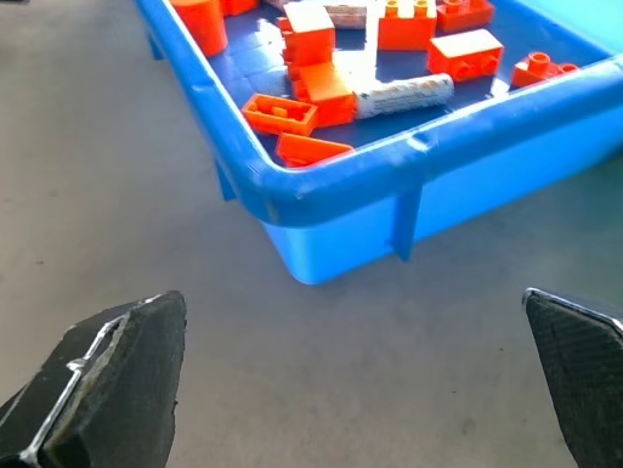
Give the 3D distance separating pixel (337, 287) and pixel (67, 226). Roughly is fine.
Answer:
Approx. 12 centimeters
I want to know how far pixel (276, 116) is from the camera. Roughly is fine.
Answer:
Approx. 23 centimeters
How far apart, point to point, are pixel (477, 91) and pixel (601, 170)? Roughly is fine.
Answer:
Approx. 7 centimeters
